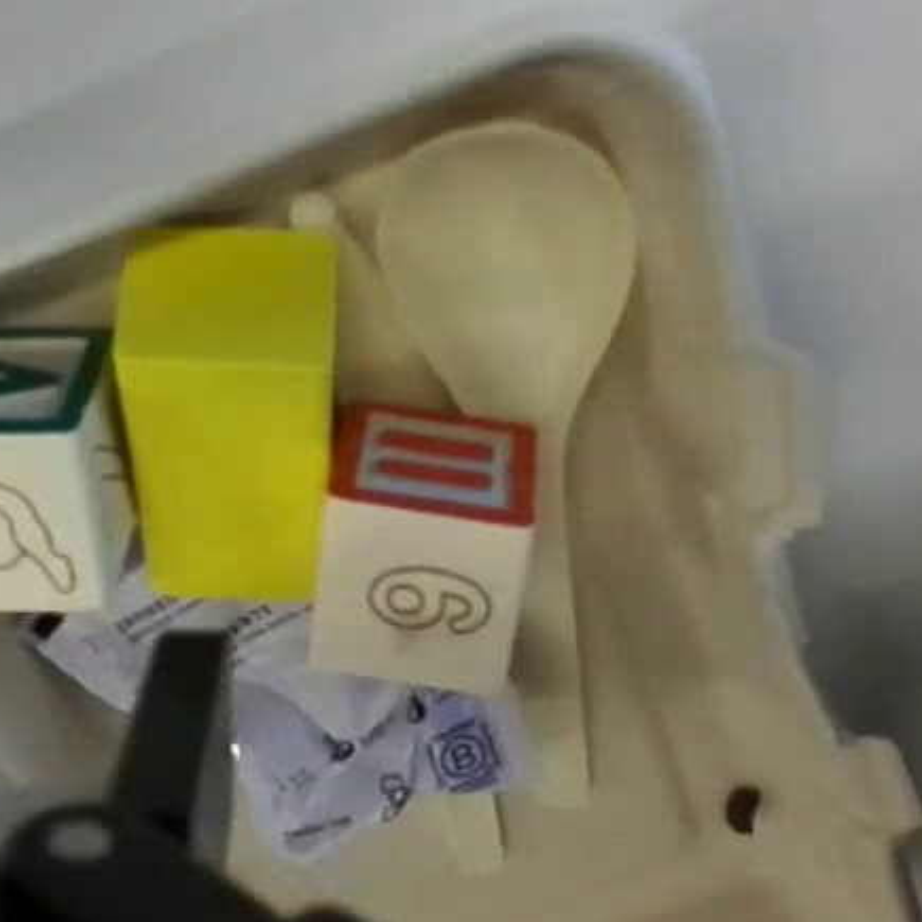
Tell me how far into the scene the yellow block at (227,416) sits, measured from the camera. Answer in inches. 8.5 inches
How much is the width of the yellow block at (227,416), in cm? 2.9 centimetres
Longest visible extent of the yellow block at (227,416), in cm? 5.6 centimetres
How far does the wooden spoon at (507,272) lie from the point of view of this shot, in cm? 22.5 centimetres
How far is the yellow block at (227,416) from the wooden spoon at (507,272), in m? 0.046 metres
